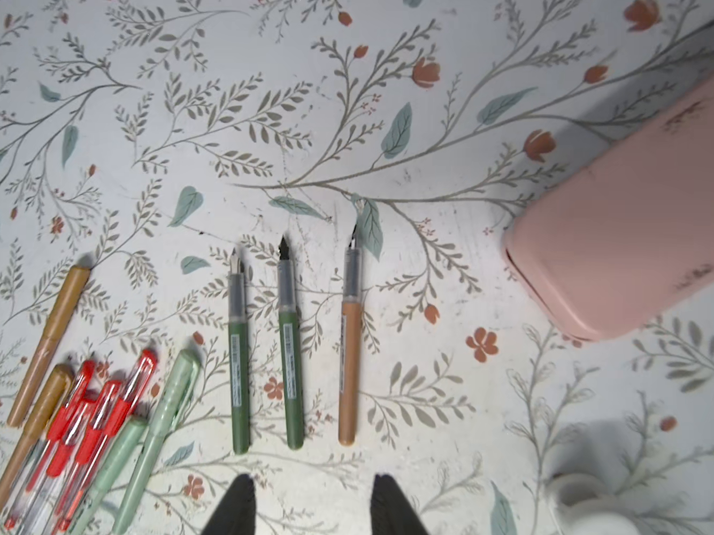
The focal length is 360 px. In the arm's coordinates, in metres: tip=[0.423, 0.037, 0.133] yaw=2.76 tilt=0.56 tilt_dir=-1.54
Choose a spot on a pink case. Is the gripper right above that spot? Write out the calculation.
Pink case: pixel (682, 199)
Where the gripper would land: (372, 392)
Error right in the picture ≈ 0.136 m
Error up in the picture ≈ 0.091 m
Picture right, in the arm's axes = (cos(yaw), sin(yaw)) = (cos(2.76), sin(2.76)) = (-0.928, 0.372)
Picture up, in the arm's axes = (-sin(yaw), cos(yaw)) = (-0.372, -0.928)
Move = error right * picture right + error up * picture up = 0.136 * (-0.928, 0.372) + 0.091 * (-0.372, -0.928) = (-0.160, -0.034) m
New position = tip + move = (0.423, 0.037) + (-0.160, -0.034) = (0.263, 0.003) m
Length of the move = sqrt((-0.160)^2 + (-0.034)^2) = 0.164 m
Lined up (within 0.02 m)? 0.164 >= 0.02, so no
